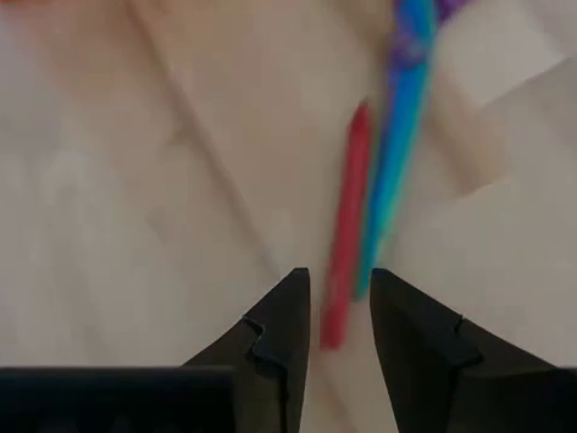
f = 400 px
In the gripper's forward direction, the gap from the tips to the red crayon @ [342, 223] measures 3.2 cm.
